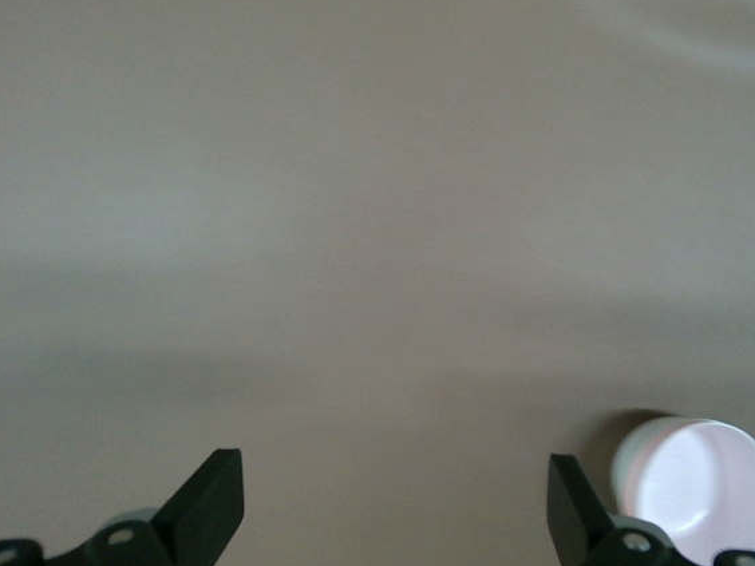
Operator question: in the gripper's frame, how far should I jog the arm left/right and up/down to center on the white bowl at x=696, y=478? right by 227 millimetres and down by 115 millimetres
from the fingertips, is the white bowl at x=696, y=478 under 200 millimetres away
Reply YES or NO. NO
